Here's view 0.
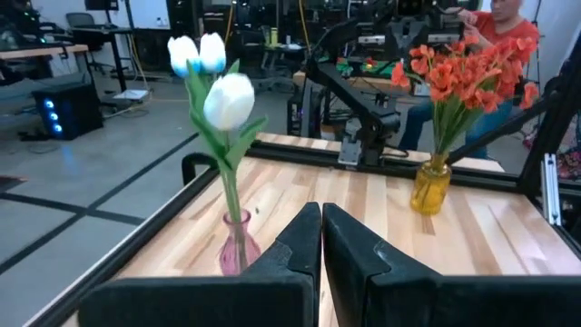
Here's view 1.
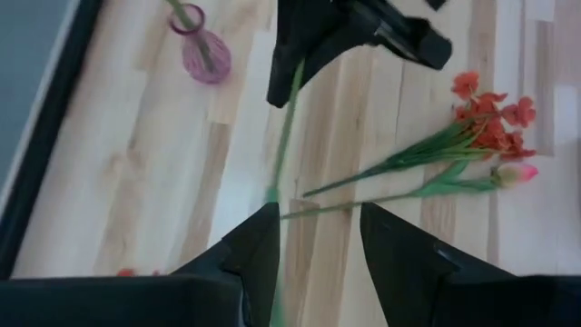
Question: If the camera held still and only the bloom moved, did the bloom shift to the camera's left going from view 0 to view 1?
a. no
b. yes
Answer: a.

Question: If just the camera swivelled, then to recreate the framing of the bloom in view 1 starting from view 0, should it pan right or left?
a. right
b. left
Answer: b.

